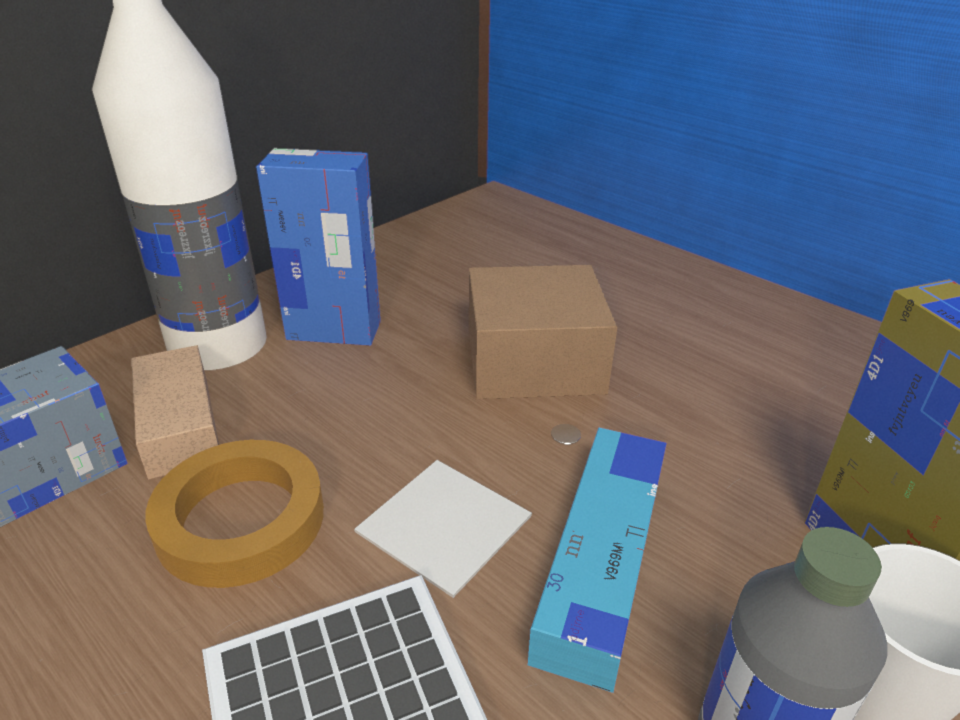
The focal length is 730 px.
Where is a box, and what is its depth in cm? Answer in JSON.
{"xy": [322, 244], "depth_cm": 62.3}
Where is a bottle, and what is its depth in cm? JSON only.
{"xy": [803, 637], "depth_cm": 30.1}
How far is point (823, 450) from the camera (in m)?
0.57
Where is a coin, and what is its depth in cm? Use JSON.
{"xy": [565, 434], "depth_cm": 57.8}
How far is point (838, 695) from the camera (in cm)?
30.1
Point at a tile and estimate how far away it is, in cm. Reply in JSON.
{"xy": [444, 526], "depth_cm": 49.8}
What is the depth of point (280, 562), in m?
0.47
